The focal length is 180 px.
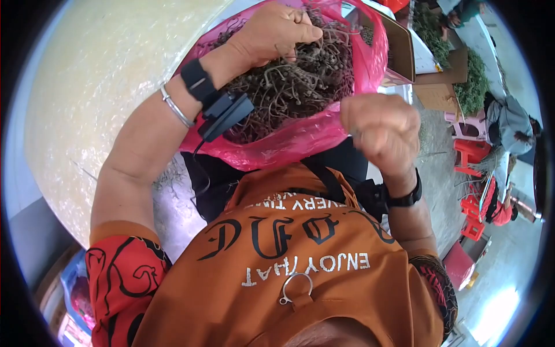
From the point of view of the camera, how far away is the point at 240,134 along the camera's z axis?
0.293m

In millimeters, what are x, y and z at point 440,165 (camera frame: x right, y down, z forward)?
(1590, -105, 1166)

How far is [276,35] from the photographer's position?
0.139 m

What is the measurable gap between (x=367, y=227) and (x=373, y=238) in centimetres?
1.6

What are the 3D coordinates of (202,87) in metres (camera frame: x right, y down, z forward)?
(-0.076, -0.091, 0.155)

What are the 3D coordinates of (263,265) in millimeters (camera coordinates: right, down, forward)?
(-12, 83, 149)

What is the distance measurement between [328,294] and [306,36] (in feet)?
0.881

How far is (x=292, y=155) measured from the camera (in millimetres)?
259

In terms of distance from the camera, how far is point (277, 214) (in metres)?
0.212

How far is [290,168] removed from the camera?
0.374 meters

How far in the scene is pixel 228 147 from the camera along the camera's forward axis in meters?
0.246

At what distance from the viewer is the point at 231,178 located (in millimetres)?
375

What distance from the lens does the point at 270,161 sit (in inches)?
10.44

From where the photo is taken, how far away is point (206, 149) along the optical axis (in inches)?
9.74

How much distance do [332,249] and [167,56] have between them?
0.309 m
